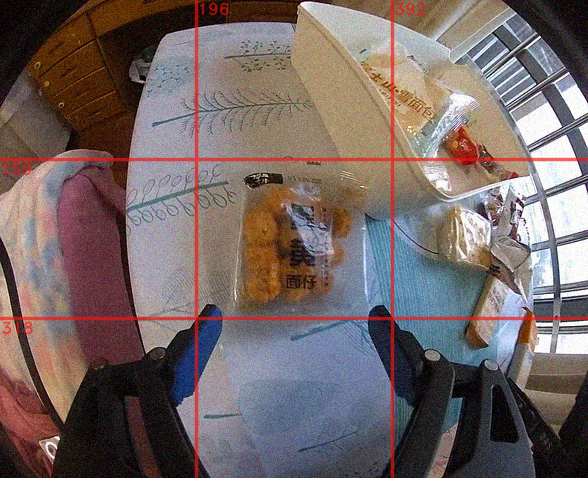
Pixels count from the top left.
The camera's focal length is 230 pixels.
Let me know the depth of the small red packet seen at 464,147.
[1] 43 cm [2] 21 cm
2
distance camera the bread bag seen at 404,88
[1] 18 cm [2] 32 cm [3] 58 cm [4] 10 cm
1
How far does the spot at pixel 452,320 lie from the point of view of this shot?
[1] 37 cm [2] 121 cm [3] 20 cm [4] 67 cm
3
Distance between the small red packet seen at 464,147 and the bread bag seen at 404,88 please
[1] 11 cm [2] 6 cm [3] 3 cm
1
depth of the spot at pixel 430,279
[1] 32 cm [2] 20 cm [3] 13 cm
2
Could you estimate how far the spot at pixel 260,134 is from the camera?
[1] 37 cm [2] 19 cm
2
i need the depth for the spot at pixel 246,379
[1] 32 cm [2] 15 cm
2
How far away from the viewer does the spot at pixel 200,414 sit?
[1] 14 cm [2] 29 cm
1
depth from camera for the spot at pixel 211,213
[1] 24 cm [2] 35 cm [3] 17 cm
3
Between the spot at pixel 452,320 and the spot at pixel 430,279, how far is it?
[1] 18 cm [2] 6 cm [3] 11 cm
2
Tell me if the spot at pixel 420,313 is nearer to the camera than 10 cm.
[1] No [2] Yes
1
